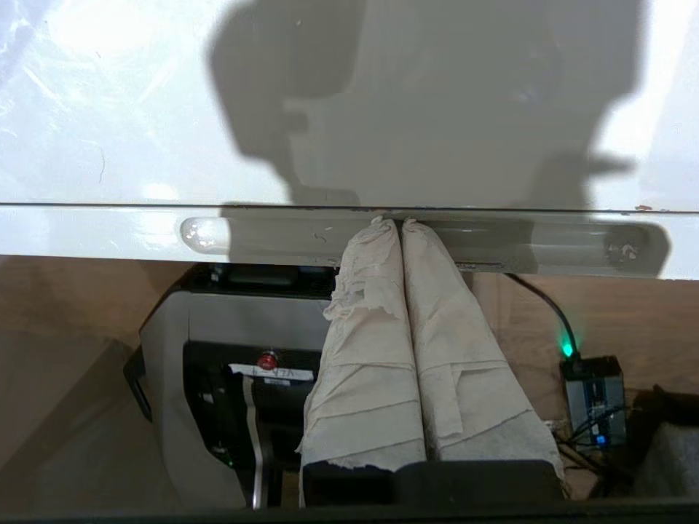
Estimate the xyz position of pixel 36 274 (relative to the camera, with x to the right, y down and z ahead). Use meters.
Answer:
(-0.716, 0.028, 1.076)

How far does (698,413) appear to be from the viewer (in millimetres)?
839

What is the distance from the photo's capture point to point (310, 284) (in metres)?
0.610

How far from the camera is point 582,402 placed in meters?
0.838

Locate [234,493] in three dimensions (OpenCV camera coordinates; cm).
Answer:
(-20.6, 41.2, 83.1)

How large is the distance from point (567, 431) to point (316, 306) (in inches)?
25.13

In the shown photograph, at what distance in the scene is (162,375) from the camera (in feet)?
2.420

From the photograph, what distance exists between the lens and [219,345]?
0.680 m

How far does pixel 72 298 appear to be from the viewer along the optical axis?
1084mm

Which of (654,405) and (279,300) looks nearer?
(279,300)

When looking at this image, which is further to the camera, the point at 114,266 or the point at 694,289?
the point at 114,266

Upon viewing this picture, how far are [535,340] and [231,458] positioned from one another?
57.4cm

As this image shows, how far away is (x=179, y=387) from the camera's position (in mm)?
743

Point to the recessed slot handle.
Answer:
(545, 247)

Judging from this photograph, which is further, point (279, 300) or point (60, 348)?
point (60, 348)

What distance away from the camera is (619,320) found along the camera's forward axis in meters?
0.786

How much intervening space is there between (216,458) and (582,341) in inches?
26.44

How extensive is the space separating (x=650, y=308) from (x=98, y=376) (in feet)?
3.699
